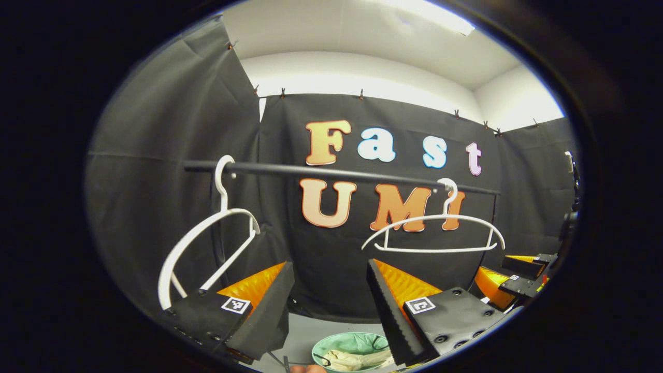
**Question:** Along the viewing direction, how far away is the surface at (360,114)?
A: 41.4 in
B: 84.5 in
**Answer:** A: 41.4 in

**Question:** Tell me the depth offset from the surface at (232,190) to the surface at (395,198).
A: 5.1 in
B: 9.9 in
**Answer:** B: 9.9 in

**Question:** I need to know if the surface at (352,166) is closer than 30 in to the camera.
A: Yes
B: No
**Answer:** B: No

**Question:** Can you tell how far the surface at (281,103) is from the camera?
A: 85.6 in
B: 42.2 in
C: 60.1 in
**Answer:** B: 42.2 in

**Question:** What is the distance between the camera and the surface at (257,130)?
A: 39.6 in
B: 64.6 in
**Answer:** A: 39.6 in

